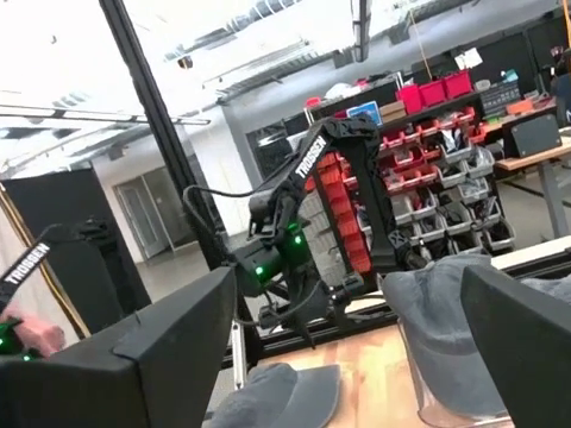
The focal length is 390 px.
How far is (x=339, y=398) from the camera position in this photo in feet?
2.028

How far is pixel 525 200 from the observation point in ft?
12.076

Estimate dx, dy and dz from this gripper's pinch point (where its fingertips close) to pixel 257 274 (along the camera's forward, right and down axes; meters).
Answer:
(0.448, -0.056, 0.068)

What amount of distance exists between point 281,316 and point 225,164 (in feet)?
16.743

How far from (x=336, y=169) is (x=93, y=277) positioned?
192.1 cm

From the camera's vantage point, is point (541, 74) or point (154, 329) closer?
point (154, 329)

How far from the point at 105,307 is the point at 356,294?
270.0 cm

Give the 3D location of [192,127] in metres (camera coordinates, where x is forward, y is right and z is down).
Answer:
(5.588, -1.328, -1.238)

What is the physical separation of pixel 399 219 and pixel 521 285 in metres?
2.309

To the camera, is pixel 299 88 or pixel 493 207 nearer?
pixel 493 207

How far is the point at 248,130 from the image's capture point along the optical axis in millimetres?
5514

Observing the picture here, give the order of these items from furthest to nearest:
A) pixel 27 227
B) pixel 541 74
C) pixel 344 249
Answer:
pixel 541 74 > pixel 344 249 > pixel 27 227

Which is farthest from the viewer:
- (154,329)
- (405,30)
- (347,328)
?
(405,30)

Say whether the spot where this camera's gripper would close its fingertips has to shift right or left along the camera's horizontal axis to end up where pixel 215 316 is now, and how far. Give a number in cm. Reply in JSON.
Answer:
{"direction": "left", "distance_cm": 3.3}

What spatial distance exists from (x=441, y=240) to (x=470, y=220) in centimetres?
20.7

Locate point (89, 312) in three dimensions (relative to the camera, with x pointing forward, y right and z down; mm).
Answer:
(2712, -1347, 679)

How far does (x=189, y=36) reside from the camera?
13.060ft

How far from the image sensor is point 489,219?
2.203m

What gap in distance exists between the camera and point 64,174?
286.9cm

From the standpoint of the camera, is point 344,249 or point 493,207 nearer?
point 493,207

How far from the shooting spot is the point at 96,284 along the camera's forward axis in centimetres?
284.9

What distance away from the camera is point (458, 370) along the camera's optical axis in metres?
0.430

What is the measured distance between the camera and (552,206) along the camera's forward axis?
2412mm

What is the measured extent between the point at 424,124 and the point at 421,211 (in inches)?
20.57

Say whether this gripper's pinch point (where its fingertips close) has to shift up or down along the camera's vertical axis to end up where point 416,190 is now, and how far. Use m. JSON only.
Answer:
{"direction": "up", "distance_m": 0.163}

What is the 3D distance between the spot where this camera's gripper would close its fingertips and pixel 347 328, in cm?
73.2

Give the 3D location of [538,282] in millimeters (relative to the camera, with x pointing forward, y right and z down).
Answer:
(628, 435, 118)
